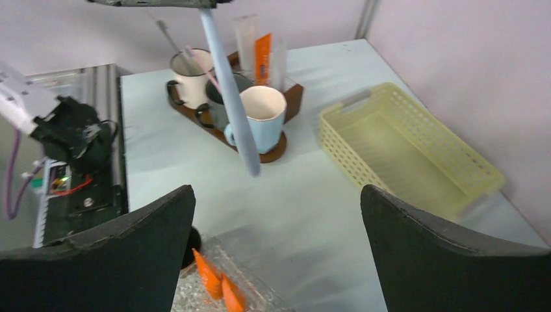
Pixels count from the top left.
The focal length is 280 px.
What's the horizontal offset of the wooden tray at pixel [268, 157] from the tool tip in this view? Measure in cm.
1.8 to the left
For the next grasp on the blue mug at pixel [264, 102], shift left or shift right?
left
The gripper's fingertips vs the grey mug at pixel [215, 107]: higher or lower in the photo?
Lower.
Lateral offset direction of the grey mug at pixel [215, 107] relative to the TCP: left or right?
left
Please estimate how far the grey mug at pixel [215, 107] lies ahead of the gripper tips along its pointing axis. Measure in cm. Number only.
30.9
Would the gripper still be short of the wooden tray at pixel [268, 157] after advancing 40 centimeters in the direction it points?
No.
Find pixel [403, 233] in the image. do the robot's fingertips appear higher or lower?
Higher.
